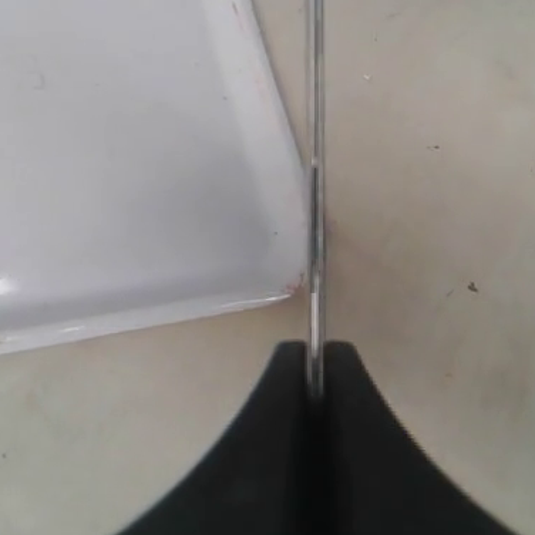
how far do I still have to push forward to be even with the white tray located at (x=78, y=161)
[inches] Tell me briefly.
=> 5.7 inches forward.
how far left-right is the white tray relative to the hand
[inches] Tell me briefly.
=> 3.4 inches left, approximately.
